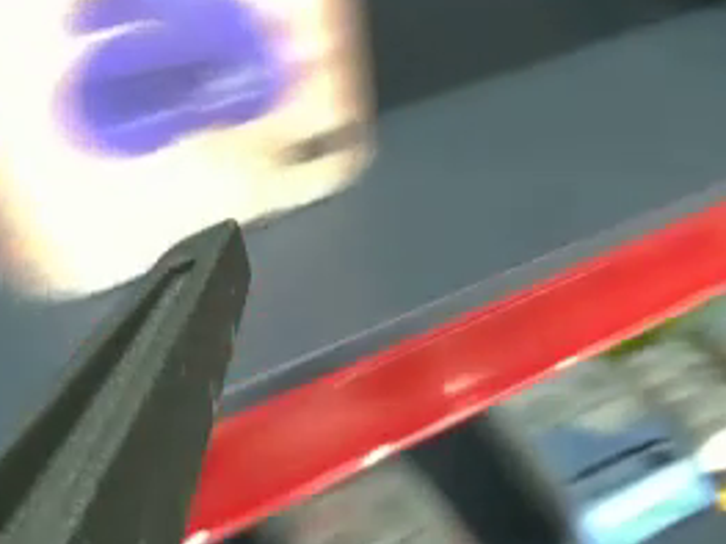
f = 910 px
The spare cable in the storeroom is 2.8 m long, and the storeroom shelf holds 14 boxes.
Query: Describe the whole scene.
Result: The view is tilted and blurry, with a dark gripper finger coming in from the lower left. A bright, pale item with a purple patch is at the upper left, against a dark grey surface. A glossy red strip runs diagonally along the edge of that surface, and blurry objects fill the lower right.
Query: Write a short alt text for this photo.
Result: A dark pointed gripper finger reaches toward a bright, pale item with a purple patch, beside a grey surface with a red edge.
Query: What's the camera's distance to the point seen at [106, 23], in millimetres? Tell me briefly.
Result: Roughly 333 mm.
Query: Need depth of the spot at pixel [622, 379] from the camera. Report lengths in millimetres. Tell me briefly.
Result: It's 800 mm away.
Query: Say the depth of the spot at pixel [625, 164]. Report lengths in millimetres. Tell me briefly.
Result: It's roughly 405 mm from the lens.
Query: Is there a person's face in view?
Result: No, no face can be seen in this photo.
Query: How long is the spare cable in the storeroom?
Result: 2.8 m
Query: How far from the camera would you say the spot at pixel [338, 73] is, in millimetres? Tell me briefly.
Result: Estimated at 387 mm.
